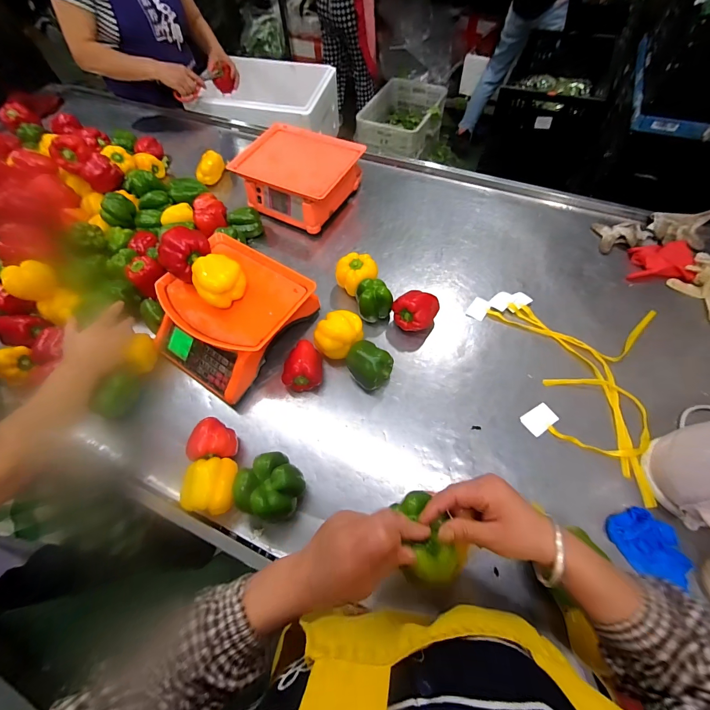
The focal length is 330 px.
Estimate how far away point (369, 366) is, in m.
0.641
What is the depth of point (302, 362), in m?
0.653
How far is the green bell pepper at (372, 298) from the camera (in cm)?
75.7
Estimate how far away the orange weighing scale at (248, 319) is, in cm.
72.3
